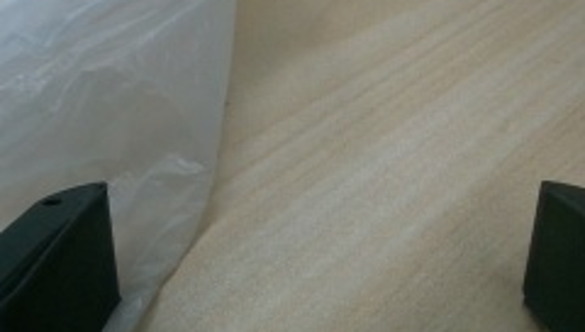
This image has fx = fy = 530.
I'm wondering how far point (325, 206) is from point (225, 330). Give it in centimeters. Just about 3.3 cm.
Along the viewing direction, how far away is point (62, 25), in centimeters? 11.5 cm from the camera.
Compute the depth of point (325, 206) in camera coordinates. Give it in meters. Looks like 0.112 m.
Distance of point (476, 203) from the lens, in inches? It's roughly 4.5 in from the lens.
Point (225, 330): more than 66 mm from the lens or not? yes
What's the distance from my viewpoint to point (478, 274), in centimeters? That's 10.6 cm.
